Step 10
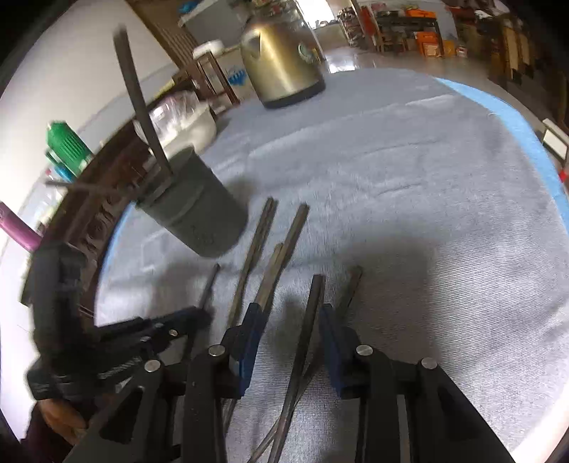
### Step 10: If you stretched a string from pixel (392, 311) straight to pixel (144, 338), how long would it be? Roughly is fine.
I get 18 cm.

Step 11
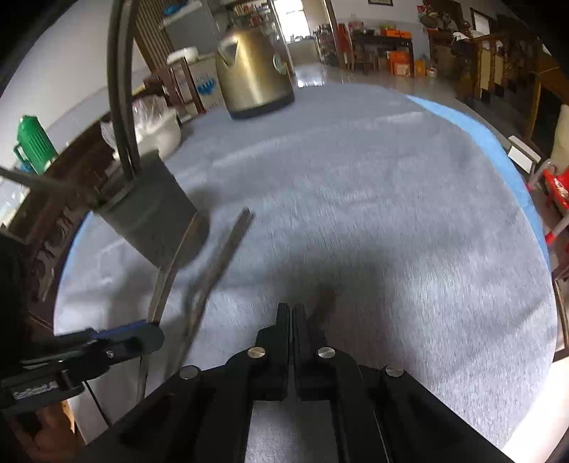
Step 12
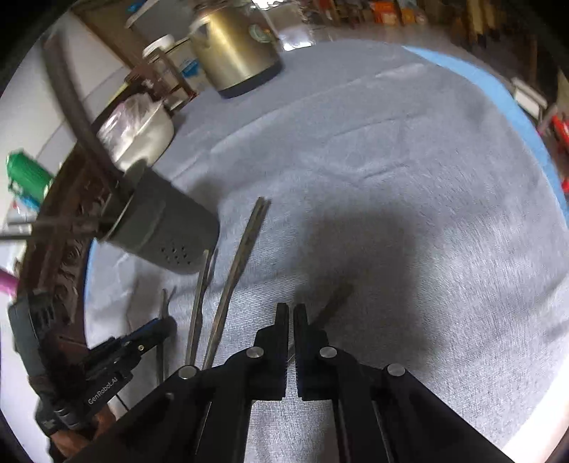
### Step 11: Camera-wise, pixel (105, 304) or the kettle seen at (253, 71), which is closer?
Pixel (105, 304) is closer to the camera.

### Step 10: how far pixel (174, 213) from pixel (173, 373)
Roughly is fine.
Straight line: 15 cm.

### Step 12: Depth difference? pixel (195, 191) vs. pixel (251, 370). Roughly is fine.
19 cm more distance.

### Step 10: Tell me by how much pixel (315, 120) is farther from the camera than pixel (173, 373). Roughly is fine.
About 25 cm further away.

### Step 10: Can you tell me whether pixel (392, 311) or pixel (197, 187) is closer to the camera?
Pixel (392, 311) is closer to the camera.

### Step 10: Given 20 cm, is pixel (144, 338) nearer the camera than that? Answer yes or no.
Yes

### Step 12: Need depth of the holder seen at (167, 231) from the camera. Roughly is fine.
Around 17 cm.

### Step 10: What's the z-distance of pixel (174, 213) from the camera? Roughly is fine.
That's 18 cm.

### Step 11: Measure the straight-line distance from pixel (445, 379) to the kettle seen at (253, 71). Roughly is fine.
About 52 cm apart.

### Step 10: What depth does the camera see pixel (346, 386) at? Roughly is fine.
6 cm from the camera.

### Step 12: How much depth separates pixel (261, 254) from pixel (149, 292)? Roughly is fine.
Pixel (149, 292) is farther by 5 cm.

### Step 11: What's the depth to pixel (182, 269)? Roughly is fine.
About 18 cm.

